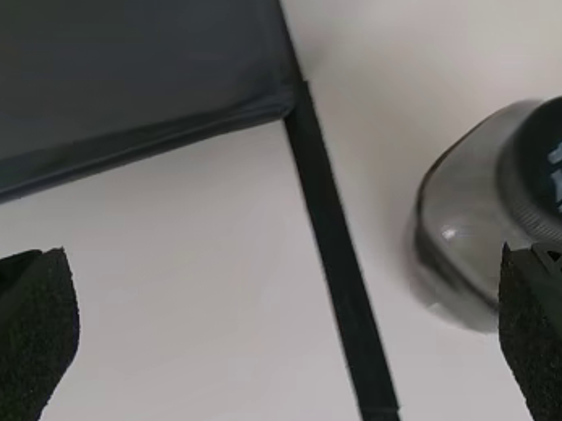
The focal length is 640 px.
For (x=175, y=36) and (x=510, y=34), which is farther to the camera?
(x=510, y=34)

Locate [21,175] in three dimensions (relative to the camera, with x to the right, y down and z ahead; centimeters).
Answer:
(-12.9, -1.7, 33.0)

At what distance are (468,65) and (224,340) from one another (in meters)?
0.197

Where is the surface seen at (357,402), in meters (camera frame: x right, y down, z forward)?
(0.037, 0.094, 0.306)

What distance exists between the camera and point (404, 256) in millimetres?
321

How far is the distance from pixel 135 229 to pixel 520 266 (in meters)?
0.261

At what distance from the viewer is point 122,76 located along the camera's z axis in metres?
0.269

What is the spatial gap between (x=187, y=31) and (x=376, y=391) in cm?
18.6

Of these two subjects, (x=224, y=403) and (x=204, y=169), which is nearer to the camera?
(x=224, y=403)

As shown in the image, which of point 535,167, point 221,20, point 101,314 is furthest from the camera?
point 101,314

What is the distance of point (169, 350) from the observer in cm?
32.0

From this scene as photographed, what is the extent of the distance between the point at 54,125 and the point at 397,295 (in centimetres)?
18.0

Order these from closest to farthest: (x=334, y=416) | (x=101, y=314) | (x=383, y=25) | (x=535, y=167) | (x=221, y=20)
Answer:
(x=535, y=167) → (x=221, y=20) → (x=334, y=416) → (x=101, y=314) → (x=383, y=25)

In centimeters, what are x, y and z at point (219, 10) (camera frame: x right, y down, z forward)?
(-2.3, -7.6, 24.5)

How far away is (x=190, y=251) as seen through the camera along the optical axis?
33.2cm

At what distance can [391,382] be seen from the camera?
0.307 metres

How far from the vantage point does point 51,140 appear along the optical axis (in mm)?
302

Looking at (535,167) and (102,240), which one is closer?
(535,167)

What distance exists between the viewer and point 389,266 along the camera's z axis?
0.321 m

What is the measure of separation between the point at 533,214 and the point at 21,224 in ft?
0.894

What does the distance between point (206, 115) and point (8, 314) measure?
24.3 centimetres

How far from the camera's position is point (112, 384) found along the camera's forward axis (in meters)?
0.319

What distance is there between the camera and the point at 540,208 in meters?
0.156
